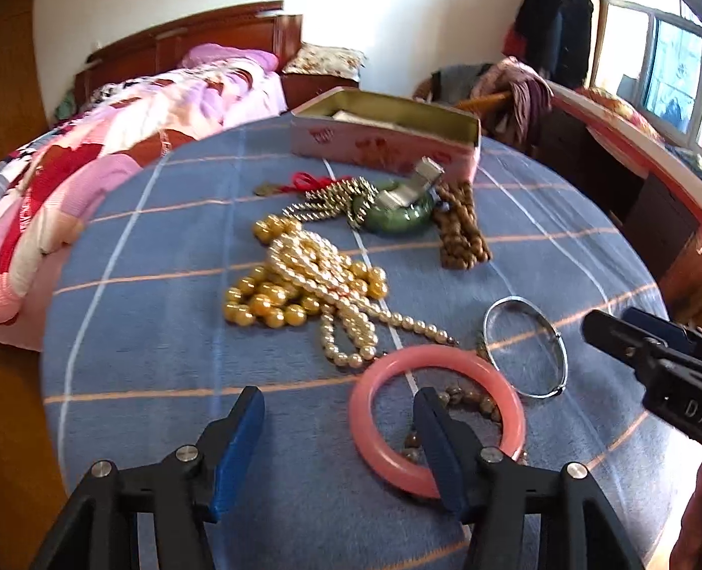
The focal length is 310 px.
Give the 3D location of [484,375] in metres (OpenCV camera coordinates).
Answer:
(0.064, 0.042, 0.134)

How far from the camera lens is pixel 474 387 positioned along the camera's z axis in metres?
0.136

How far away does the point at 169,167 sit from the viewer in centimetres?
27.4

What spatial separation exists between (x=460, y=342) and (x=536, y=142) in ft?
4.330

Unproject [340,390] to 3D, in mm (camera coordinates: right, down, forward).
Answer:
(-5, 47, 133)

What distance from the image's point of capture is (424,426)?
0.318 ft

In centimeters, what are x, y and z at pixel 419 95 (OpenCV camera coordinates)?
(35.6, -98.2, 136.1)

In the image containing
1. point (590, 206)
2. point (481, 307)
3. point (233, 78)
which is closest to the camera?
point (481, 307)

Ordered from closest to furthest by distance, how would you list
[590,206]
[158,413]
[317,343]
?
[158,413] < [317,343] < [590,206]

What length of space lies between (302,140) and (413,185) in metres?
0.143

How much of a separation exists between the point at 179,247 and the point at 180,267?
2.2 cm

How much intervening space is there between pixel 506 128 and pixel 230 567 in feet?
4.433

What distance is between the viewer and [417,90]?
1343 millimetres

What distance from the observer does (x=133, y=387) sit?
0.378 ft

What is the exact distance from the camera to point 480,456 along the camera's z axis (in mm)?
67

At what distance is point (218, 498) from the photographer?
0.056m

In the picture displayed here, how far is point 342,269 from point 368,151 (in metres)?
0.168

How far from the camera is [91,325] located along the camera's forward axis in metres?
0.137

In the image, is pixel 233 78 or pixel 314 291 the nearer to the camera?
pixel 314 291

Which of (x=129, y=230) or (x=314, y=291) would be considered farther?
(x=129, y=230)

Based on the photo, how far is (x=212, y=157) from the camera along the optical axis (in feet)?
0.969

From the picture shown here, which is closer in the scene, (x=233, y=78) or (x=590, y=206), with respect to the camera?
(x=590, y=206)

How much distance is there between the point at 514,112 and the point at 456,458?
4.057 ft
